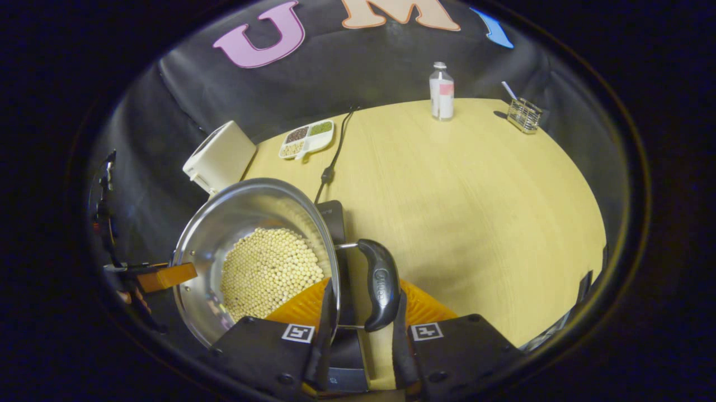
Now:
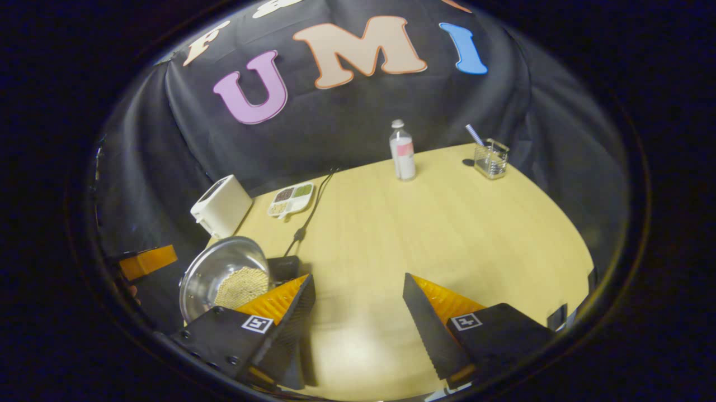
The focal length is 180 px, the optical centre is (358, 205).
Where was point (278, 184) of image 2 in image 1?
[287, 126]
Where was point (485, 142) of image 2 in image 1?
[519, 99]
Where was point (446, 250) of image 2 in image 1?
[502, 194]
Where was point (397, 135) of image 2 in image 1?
[439, 75]
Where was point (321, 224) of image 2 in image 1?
[353, 162]
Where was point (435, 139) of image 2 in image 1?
[462, 89]
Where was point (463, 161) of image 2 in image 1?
[494, 112]
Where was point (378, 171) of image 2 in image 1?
[408, 111]
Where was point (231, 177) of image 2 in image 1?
[231, 124]
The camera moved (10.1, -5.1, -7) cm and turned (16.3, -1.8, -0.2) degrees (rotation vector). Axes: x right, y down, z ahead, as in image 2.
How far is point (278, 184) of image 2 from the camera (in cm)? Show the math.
Same point in image 1: (287, 126)
Lens distortion: too large to triangulate
Depth by eye ≈ 73.4 cm
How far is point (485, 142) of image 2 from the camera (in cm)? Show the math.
Same point in image 1: (519, 99)
Lens distortion: too large to triangulate
Depth by eye ≈ 43.5 cm
